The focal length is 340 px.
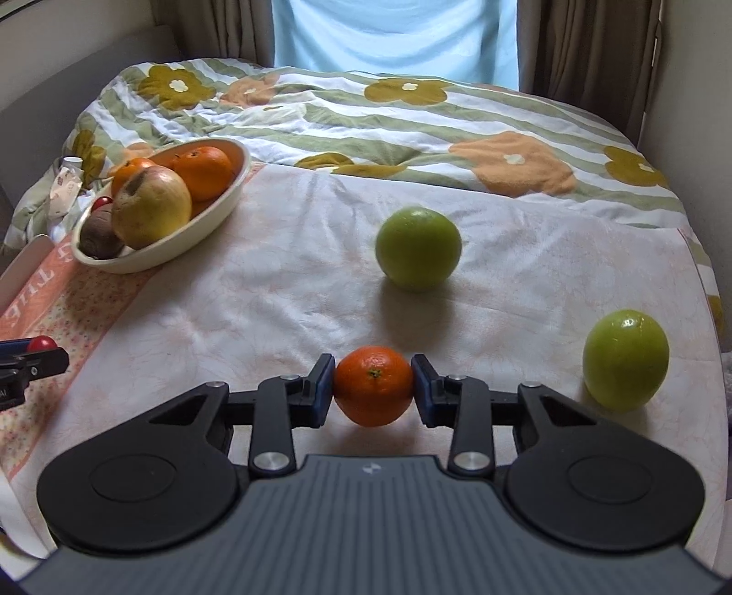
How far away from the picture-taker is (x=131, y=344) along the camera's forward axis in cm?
19.7

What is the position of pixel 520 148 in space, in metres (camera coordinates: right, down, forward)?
(0.351, -0.310, 0.694)

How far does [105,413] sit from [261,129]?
850mm

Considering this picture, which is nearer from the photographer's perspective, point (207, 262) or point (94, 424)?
point (94, 424)

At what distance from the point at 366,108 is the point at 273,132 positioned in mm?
265

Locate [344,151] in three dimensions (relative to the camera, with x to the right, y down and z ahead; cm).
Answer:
(-5.7, -29.5, 72.7)

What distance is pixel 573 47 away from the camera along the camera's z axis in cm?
86.5

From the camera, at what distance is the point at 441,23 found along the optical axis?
109.4 centimetres

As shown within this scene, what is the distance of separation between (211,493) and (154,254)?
0.746ft

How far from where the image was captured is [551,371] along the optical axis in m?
0.17

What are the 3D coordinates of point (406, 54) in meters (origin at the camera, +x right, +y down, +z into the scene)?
(0.157, -0.991, 1.236)

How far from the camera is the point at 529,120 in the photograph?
81.2cm

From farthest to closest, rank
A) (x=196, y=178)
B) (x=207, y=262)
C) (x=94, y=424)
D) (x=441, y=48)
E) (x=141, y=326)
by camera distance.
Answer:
1. (x=441, y=48)
2. (x=196, y=178)
3. (x=207, y=262)
4. (x=141, y=326)
5. (x=94, y=424)

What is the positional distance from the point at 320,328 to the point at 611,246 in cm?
24.7

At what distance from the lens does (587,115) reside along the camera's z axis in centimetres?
91.3

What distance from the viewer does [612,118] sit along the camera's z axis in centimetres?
97.0

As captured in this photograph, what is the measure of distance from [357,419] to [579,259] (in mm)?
211

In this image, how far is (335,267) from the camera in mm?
234

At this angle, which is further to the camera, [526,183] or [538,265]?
[526,183]

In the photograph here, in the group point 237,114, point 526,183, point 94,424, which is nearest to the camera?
point 94,424

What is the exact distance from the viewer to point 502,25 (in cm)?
102.3

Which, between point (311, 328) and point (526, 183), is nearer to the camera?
point (311, 328)

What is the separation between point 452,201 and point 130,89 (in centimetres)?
129.0
